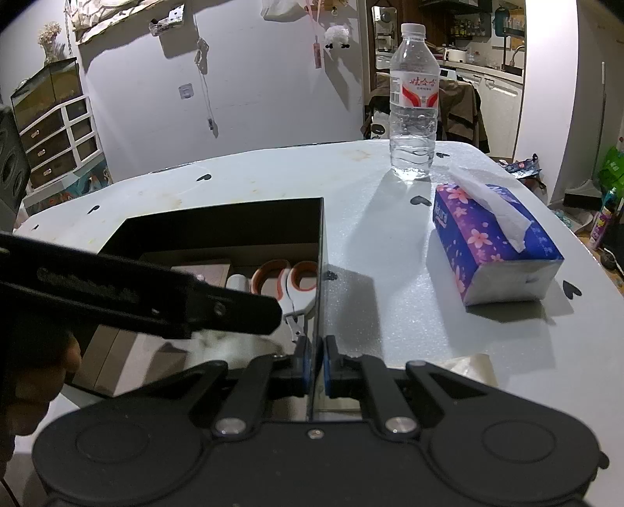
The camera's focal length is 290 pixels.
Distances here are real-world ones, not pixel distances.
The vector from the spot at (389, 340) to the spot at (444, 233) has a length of 4.8 inches.
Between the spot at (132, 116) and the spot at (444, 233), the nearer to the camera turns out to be the spot at (444, 233).
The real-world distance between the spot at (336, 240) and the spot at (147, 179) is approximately 18.0 inches.
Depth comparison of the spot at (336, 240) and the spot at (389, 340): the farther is the spot at (336, 240).
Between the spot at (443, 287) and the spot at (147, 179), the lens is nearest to the spot at (443, 287).
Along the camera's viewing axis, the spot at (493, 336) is 7.5 inches out.
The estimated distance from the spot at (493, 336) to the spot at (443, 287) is 2.5 inches.
